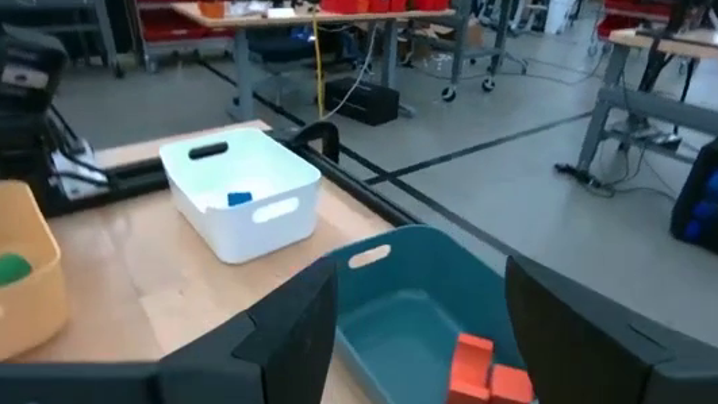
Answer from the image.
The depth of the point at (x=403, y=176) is 2477 mm.
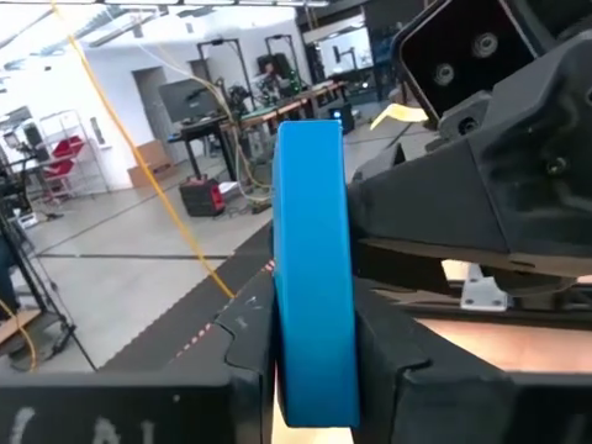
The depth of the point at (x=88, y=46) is 5441 mm.
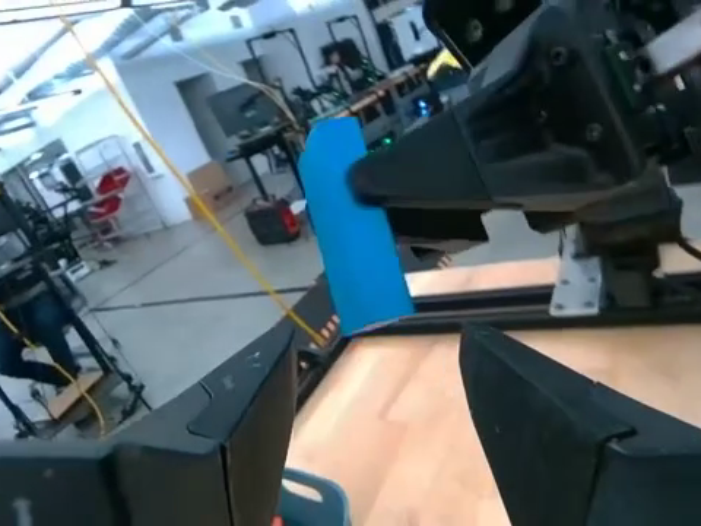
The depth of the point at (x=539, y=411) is 73 mm.
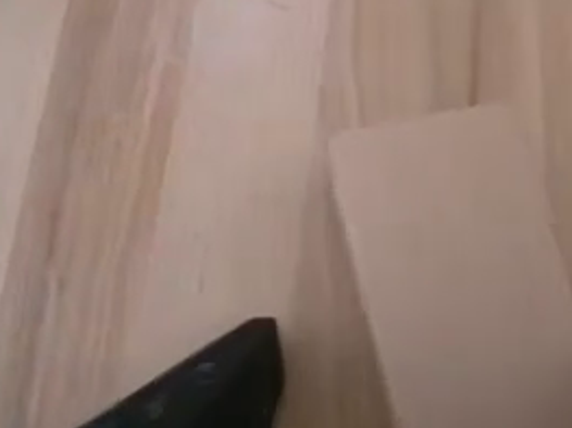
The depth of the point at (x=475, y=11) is 124 mm.
